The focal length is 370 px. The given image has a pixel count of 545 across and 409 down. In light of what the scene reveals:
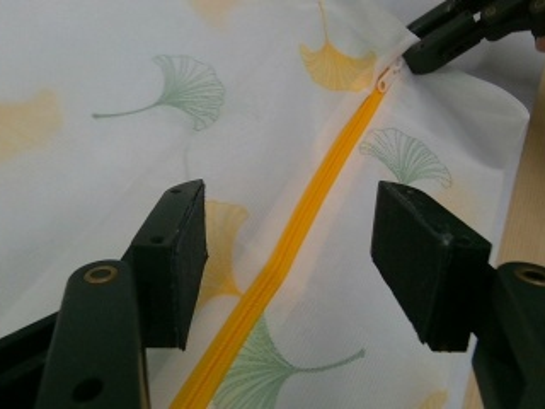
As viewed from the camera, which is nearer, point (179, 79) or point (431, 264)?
point (431, 264)

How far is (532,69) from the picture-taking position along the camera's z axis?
0.33 m

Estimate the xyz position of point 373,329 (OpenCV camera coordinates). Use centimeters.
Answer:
(4.5, 5.5, 16.5)

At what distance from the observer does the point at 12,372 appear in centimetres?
6.0

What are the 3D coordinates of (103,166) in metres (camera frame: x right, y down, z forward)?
(-0.072, -0.016, 0.153)

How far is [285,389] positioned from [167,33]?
179mm

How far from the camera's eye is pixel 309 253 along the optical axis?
0.17m

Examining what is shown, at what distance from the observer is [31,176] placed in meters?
0.14

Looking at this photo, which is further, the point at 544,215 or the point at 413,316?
the point at 544,215

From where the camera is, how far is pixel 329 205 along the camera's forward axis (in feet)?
0.60

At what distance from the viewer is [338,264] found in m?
0.17

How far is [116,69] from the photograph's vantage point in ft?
0.57

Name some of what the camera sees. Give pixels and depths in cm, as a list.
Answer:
- zipper [319,179]: 18.6 cm

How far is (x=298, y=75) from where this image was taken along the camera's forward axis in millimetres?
209

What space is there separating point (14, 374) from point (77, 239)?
0.286 ft

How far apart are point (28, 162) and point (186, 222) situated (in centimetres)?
10.2

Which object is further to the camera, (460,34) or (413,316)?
(460,34)

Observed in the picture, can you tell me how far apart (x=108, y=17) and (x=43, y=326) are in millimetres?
172
